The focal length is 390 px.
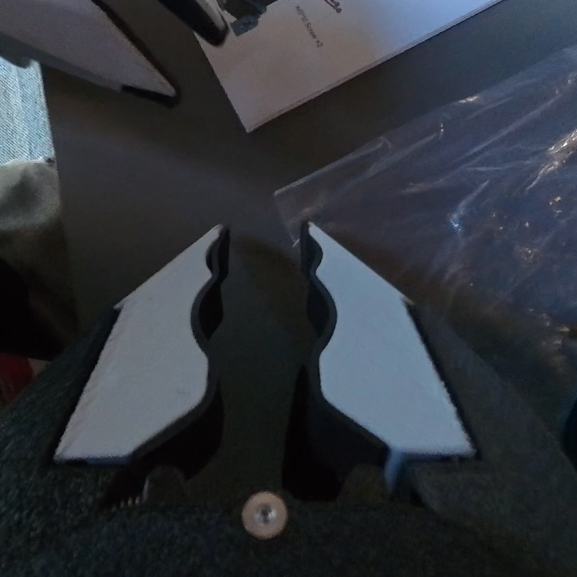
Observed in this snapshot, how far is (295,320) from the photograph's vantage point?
6.14 inches

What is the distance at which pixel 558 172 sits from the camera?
0.156 m

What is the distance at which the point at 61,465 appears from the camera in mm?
61

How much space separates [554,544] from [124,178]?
0.567ft

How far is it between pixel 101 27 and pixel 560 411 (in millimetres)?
189

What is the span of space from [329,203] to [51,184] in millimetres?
303

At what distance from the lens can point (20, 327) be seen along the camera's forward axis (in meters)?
0.293

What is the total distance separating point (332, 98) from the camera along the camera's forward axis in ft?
0.533

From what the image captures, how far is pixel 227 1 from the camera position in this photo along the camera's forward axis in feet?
0.549

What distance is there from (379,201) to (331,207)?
0.064 feet

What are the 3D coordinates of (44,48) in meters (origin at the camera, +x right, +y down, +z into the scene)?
(-0.061, -0.059, 0.090)

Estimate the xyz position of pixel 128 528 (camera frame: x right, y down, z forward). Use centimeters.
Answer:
(-2.1, 3.1, 5.1)

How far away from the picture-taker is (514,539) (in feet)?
0.184

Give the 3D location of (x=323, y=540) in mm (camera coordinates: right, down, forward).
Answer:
(4, 32, 51)

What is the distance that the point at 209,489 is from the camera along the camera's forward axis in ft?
0.499

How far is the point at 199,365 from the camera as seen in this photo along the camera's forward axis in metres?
0.078
